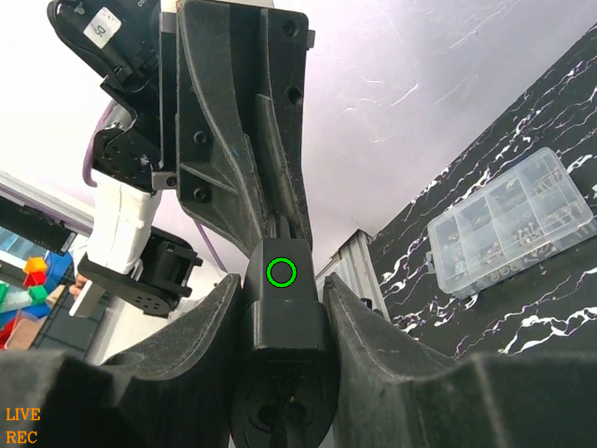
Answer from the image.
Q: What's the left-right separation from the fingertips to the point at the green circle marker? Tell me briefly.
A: Should be 0.5 centimeters to the right.
